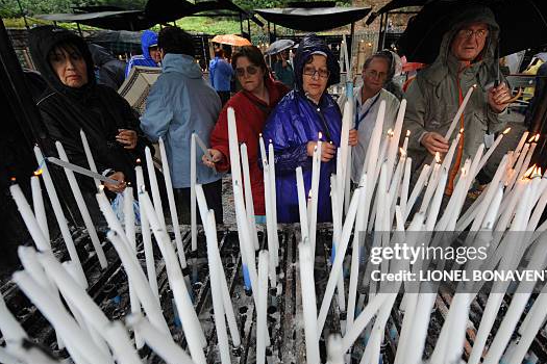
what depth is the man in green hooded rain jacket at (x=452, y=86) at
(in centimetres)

roughly 191.9 centimetres

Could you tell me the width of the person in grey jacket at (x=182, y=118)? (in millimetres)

roughly 465 millimetres

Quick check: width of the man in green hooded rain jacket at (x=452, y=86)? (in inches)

roughly 20.9 inches

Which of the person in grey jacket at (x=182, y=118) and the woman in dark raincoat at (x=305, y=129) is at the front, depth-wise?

the woman in dark raincoat

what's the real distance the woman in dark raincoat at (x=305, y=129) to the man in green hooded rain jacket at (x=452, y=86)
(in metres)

roughly 0.918 metres

